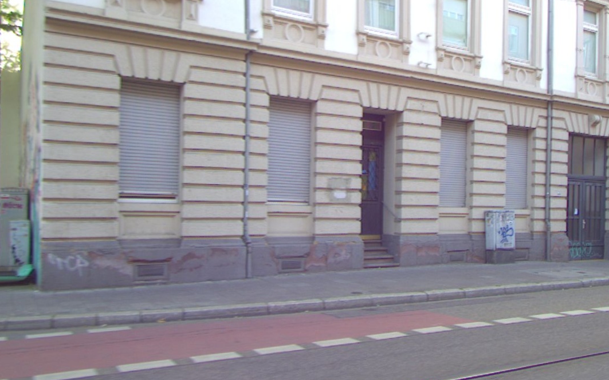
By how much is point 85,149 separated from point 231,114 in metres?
2.71

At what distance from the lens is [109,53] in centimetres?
992

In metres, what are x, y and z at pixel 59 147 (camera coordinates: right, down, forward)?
(-4.04, -0.66, 9.52)

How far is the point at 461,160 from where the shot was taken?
14.3 m

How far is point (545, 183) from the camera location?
50.2ft

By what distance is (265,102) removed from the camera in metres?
11.4

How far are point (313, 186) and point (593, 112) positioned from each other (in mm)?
9252

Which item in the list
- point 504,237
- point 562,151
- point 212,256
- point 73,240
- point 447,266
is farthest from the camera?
point 562,151

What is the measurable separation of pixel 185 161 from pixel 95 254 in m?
2.22

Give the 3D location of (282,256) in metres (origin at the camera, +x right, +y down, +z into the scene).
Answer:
(-0.45, 1.31, 11.53)

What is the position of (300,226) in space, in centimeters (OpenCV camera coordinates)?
(-8, 75, 1197)

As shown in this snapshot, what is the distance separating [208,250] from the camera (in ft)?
34.9

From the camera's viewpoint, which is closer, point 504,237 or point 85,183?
point 85,183

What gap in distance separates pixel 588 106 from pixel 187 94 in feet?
38.9

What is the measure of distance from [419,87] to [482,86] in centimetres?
197

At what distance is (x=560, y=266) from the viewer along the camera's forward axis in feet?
42.2

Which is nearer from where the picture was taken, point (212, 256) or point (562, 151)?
point (212, 256)

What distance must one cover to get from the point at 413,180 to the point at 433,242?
153 centimetres

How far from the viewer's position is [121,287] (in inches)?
376

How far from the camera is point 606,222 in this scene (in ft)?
54.8

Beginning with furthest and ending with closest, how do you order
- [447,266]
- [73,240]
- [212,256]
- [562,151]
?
1. [562,151]
2. [447,266]
3. [212,256]
4. [73,240]

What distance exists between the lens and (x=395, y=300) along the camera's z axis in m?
9.25

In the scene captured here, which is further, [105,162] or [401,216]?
[401,216]
